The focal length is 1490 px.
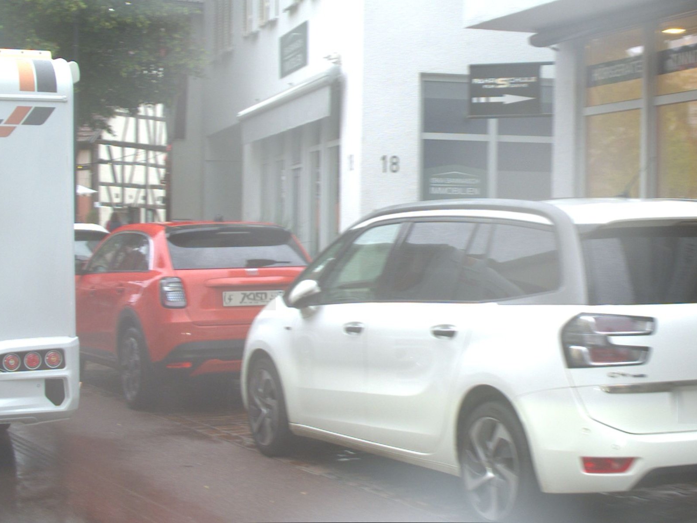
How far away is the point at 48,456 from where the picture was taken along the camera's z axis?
9.33 meters

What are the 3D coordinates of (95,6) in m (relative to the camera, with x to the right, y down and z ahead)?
(-3.58, -3.59, 21.14)

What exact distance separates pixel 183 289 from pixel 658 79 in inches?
169

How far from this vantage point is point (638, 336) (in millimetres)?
6716

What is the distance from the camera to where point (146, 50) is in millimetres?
22555

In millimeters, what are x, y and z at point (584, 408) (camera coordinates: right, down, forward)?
(1066, 660, 6733)

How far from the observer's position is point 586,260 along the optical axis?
6.93 m

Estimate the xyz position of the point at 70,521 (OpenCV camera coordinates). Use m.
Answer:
(-1.70, 1.57, 9.14)

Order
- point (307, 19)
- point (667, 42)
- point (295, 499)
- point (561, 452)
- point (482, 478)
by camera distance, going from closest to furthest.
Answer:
point (561, 452), point (482, 478), point (295, 499), point (667, 42), point (307, 19)

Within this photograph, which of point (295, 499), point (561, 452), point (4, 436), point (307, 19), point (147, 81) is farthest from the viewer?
point (147, 81)

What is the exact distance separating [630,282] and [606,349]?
32cm

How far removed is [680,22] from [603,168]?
1787mm

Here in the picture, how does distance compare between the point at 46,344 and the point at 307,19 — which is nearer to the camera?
the point at 46,344

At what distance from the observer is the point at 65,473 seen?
9.15 metres

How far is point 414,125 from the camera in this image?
17500 mm

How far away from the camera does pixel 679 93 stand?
12492mm

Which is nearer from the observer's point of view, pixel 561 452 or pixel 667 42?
pixel 561 452

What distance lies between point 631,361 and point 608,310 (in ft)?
0.84

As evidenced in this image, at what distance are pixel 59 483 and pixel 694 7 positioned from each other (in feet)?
19.4

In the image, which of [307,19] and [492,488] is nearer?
[492,488]

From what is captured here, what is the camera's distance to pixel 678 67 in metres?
12.5

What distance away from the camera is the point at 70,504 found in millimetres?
8496

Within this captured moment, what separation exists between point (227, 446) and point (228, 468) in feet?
2.41
